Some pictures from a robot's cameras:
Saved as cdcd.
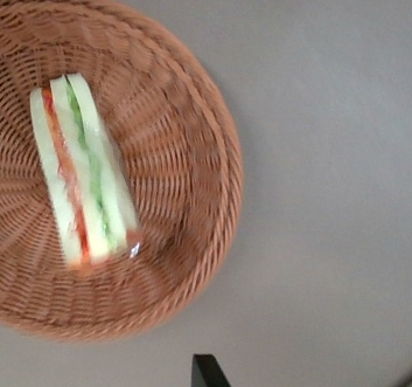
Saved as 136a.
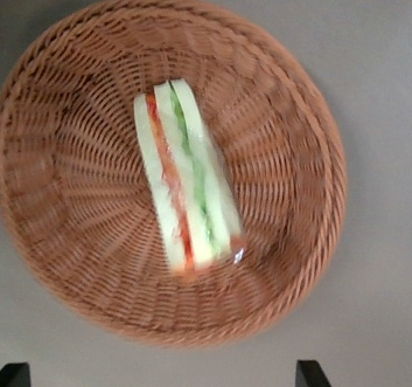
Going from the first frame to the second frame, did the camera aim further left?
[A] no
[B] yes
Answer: B
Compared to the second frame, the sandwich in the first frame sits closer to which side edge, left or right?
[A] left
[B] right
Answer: A
